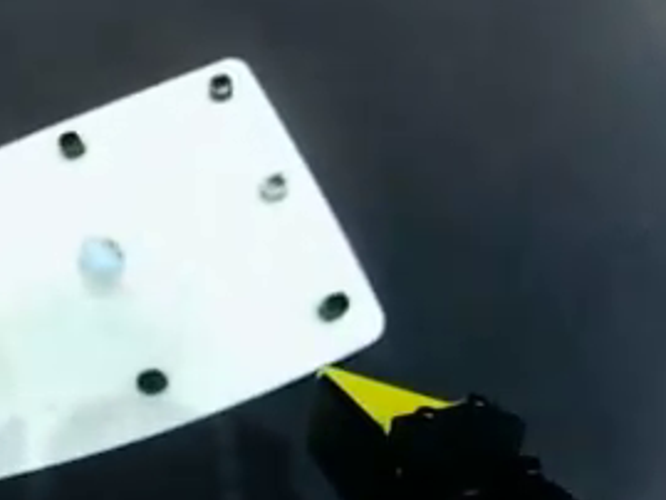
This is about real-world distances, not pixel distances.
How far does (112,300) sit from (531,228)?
205 millimetres

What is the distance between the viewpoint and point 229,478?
19.6 cm

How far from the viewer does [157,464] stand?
192 millimetres

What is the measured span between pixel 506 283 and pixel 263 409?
127mm

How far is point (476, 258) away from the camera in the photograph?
24.9 cm

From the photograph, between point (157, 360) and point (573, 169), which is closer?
point (157, 360)

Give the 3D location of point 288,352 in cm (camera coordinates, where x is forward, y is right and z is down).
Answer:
(21.4, -1.7, 4.2)

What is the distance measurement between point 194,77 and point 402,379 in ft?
0.586

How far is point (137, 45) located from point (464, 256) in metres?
0.206

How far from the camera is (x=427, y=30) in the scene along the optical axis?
0.295 meters

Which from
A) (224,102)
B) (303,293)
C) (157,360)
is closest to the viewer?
(157,360)

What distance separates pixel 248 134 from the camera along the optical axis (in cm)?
24.6

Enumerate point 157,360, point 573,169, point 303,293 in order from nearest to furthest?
point 157,360, point 303,293, point 573,169

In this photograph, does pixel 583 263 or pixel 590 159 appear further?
pixel 590 159

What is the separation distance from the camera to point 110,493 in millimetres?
184

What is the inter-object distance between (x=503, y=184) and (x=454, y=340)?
86 millimetres

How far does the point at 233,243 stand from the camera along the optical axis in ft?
0.742

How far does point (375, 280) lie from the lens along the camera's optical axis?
236 millimetres

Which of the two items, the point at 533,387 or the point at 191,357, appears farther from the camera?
the point at 533,387

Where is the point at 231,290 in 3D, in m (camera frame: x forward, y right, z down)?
(0.218, -0.042, 0.017)

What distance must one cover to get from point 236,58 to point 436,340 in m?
0.177

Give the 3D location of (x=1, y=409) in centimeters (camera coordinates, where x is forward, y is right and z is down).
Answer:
(18.2, -13.3, 7.2)

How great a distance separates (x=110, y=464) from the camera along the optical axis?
0.188 meters
